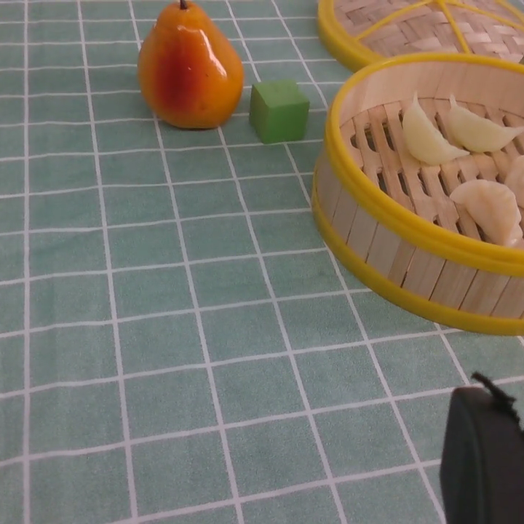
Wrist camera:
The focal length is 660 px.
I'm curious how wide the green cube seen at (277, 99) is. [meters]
It measures about 0.046 meters.
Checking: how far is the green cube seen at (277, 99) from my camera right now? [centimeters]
Estimated at 49.6 centimeters.
